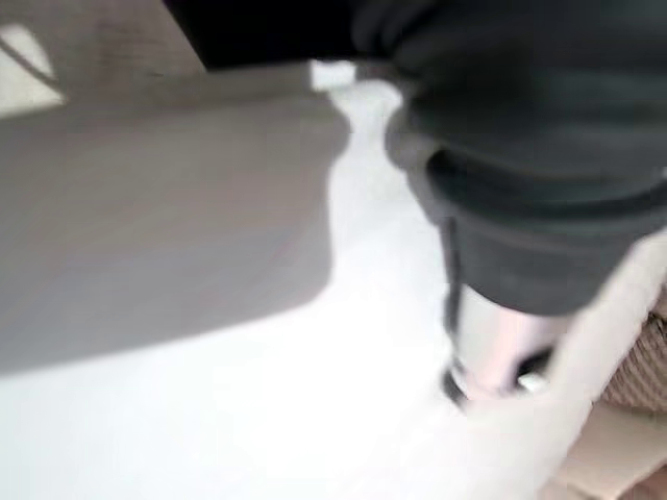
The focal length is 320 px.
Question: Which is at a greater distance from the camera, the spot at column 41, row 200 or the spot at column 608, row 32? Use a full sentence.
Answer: Ranking the spot at column 41, row 200 and the spot at column 608, row 32 by depth, the farther comes out as the spot at column 41, row 200.

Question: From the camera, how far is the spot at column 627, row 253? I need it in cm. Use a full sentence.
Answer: The camera's distance to the spot at column 627, row 253 comes out to 13.9 centimetres.

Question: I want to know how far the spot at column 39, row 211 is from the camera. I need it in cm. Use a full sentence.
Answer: The depth of the spot at column 39, row 211 is 11.8 centimetres.

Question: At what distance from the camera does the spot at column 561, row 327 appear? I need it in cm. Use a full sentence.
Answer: The camera's distance to the spot at column 561, row 327 comes out to 17.7 centimetres.

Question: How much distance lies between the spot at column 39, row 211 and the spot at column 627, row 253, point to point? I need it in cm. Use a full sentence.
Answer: The straight-line distance between the spot at column 39, row 211 and the spot at column 627, row 253 is 23.2 centimetres.

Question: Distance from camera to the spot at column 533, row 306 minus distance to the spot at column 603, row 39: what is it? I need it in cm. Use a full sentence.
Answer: Subtracting the depth of the spot at column 603, row 39 from that of the spot at column 533, row 306 gives 7.8 centimetres.

